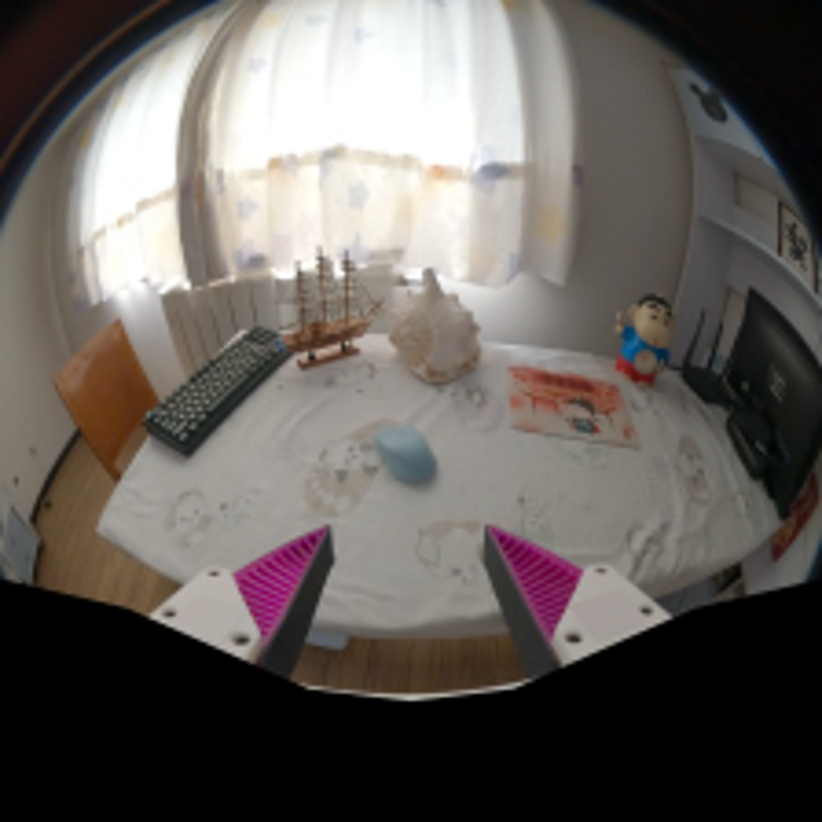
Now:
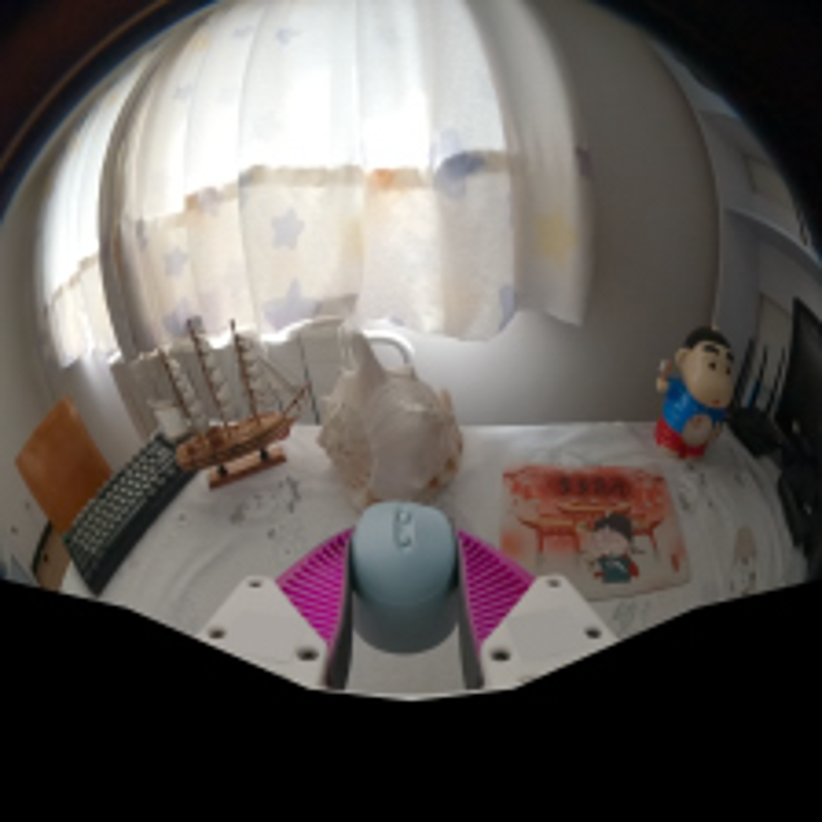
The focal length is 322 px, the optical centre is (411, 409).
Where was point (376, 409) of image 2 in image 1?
[438, 312]
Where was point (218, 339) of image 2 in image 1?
[286, 272]
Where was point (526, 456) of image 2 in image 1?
[522, 361]
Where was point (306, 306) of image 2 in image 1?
[363, 253]
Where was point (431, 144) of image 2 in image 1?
[472, 153]
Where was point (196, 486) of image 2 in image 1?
[288, 368]
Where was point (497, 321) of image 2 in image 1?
[505, 276]
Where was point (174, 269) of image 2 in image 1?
[244, 214]
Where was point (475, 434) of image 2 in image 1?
[487, 346]
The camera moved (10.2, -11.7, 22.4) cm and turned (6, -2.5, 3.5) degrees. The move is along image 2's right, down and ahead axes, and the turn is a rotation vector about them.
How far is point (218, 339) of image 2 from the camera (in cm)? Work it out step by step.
Same point in image 1: (286, 272)
Lens distortion: too large to triangulate
Estimated depth ≈ 61.4 cm
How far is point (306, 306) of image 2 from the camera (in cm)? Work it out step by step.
Same point in image 1: (363, 253)
Lens distortion: too large to triangulate
Estimated depth ≈ 62.2 cm
